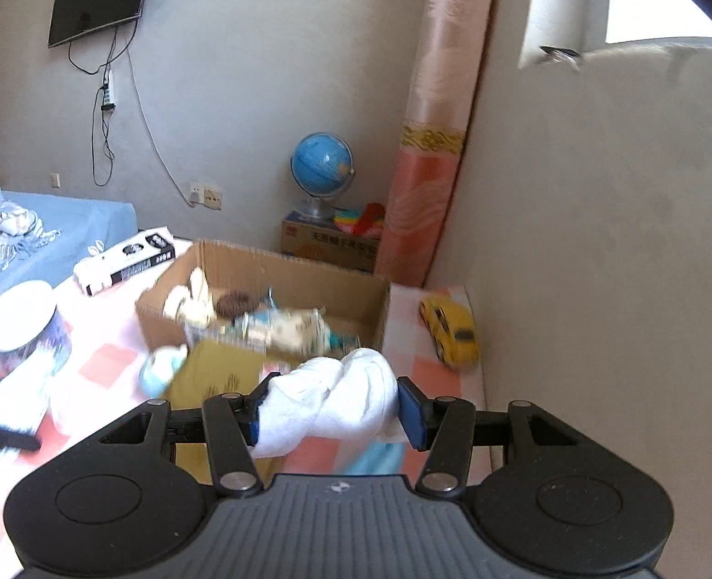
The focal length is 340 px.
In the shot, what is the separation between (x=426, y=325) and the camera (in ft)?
1.40

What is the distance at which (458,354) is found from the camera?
1.182 feet

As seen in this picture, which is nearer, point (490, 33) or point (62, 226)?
point (490, 33)

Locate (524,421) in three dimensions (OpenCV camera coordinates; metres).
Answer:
(0.044, 0.033, 0.076)

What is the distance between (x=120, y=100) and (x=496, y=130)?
1.53m

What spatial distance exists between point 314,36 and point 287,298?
1.05 m

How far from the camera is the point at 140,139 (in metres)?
1.19

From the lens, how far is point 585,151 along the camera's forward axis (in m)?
0.23

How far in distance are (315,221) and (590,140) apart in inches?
37.33

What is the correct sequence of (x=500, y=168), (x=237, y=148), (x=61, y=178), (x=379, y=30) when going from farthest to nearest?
(x=61, y=178) → (x=237, y=148) → (x=379, y=30) → (x=500, y=168)

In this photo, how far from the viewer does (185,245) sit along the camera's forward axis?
49.0 cm

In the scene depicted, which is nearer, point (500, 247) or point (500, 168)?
point (500, 247)

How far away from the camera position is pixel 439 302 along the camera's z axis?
1.383ft

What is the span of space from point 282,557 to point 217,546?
0.033 feet

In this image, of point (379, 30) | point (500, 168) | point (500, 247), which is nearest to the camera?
point (500, 247)

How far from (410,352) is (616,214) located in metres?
0.26

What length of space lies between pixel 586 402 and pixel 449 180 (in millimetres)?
700

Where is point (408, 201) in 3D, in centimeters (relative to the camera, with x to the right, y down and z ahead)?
(12.8, -21.3, 80.9)

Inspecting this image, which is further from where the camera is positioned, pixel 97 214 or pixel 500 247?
pixel 97 214

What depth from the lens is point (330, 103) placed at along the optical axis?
1074 millimetres

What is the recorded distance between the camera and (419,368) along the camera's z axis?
14.23 inches

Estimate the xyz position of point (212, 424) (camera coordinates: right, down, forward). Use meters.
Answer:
(-0.035, 0.033, 0.074)

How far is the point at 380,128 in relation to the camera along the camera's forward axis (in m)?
1.10
